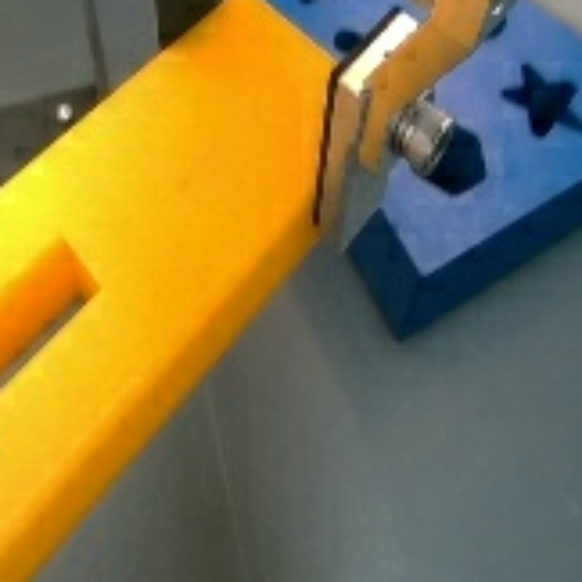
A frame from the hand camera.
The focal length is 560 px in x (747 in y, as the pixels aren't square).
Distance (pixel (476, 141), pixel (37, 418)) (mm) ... 265
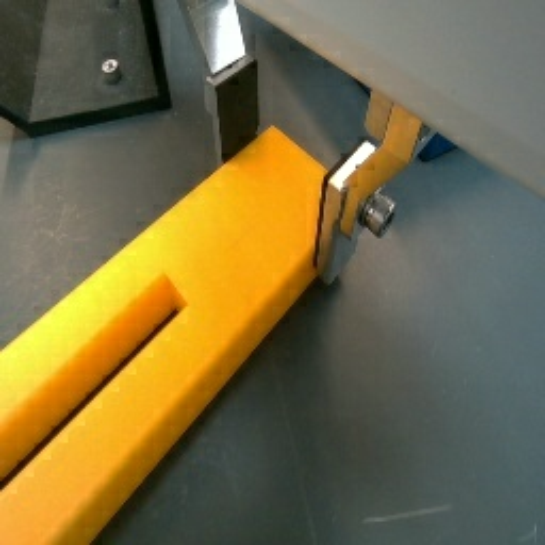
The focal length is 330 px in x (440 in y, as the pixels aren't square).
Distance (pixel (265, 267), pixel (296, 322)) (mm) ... 27
